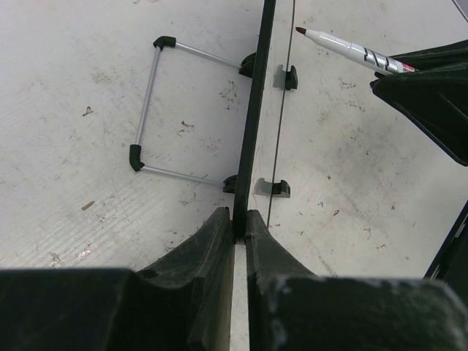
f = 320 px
### What's the remaining forward stroke to the marker? Report lengths in centimeters.
10.3 cm ahead.

### quick check: the marker left or right of the tool tip
Pretty sure it's right.

